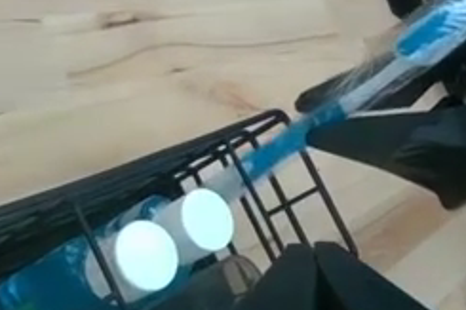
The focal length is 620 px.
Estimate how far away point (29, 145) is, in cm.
29.3
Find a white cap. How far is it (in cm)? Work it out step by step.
Location: (194, 217)
Edge pixels: (183, 198), (215, 251)
Size in pixels = √((215 - 183)² + (251 - 198)²) = 62 px
Actual size ≈ 2.1 cm
Distance from the camera = focal length × actual size / size in pixels = 620 × 2.1 / 62 = 21.0 cm
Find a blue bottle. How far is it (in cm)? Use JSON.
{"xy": [52, 307], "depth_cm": 21.7}
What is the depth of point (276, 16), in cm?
47.1
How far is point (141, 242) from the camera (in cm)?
19.2
